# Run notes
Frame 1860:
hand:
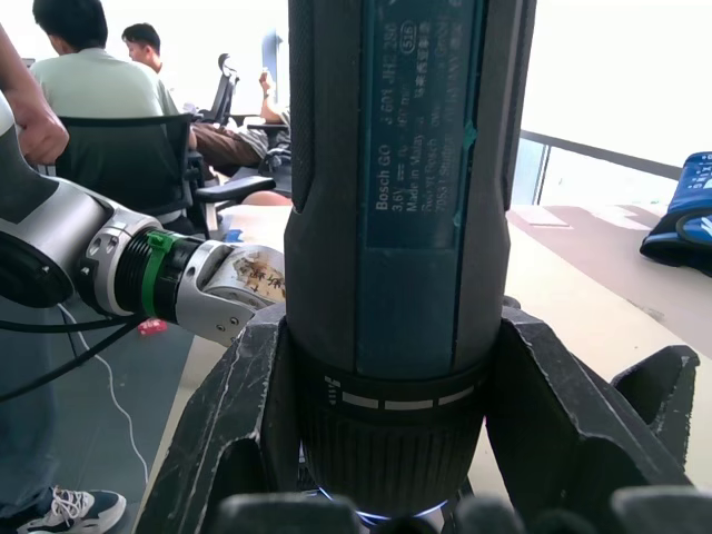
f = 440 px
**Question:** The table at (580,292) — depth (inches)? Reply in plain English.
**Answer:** The table at (580,292) lies at roughly 16.9 inches from the camera.

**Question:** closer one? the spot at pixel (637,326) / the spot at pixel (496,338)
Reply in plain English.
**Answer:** Between the spot at pixel (637,326) and the spot at pixel (496,338), the lens is nearest to the spot at pixel (496,338).

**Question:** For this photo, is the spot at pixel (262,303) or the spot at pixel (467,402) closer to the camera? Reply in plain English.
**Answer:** Of the spot at pixel (467,402) and the spot at pixel (262,303), the one nearer the lens is the spot at pixel (467,402).

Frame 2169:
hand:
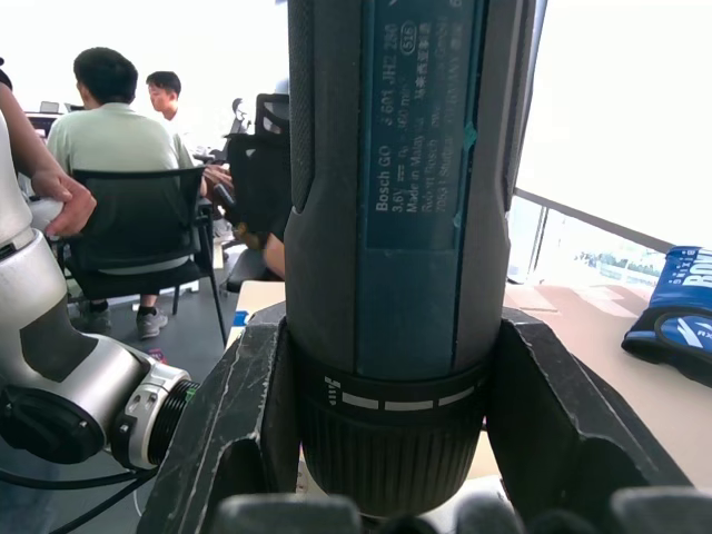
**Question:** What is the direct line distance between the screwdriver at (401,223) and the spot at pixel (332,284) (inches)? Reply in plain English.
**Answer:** A straight line from the screwdriver at (401,223) to the spot at pixel (332,284) would be 0.6 inches long.

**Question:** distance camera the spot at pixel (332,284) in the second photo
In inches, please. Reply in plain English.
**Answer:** The spot at pixel (332,284) in the second photo sits 2.6 inches from the camera.

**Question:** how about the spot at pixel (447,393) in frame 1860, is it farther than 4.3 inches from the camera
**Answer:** No.

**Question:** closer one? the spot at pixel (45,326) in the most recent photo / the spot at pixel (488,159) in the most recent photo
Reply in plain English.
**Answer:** Comparing how far the spot at pixel (45,326) in the most recent photo and the spot at pixel (488,159) in the most recent photo are from the camera, the nearer is the spot at pixel (488,159) in the most recent photo.

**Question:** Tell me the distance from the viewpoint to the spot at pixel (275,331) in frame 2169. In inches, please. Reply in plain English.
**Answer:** The estimated depth of the spot at pixel (275,331) in frame 2169 from the camera is 2.9 inches.

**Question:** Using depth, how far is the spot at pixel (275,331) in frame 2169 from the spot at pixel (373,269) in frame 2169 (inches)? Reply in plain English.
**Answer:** The actual distance between the spot at pixel (275,331) in frame 2169 and the spot at pixel (373,269) in frame 2169 is close to 0.9 inches.

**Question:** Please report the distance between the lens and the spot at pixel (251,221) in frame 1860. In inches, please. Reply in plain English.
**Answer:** The depth at the spot at pixel (251,221) in frame 1860 is 23.4 inches.

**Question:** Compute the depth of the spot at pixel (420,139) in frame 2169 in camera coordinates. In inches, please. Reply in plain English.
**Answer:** The depth of the spot at pixel (420,139) in frame 2169 is 2.3 inches.

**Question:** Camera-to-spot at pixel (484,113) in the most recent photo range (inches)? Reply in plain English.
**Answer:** In camera coordinates, the spot at pixel (484,113) in the most recent photo has a depth of 2.4 inches.

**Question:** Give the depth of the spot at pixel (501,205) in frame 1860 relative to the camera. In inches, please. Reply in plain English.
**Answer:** The depth of the spot at pixel (501,205) in frame 1860 is 2.5 inches.

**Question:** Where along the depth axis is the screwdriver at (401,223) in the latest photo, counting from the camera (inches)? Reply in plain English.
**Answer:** Looking through the camera, the screwdriver at (401,223) in the latest photo is about 2.4 inches away.

